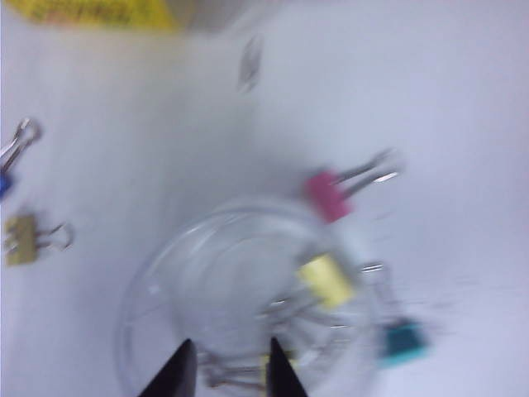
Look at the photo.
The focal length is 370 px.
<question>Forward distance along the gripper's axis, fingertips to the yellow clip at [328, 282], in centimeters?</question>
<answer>Around 8.0 cm</answer>
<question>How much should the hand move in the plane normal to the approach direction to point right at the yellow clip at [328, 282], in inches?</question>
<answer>Right by 1.5 in, then down by 2.2 in</answer>
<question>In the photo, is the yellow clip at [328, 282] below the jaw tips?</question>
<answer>No</answer>
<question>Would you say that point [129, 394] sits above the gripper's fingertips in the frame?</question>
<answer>No</answer>
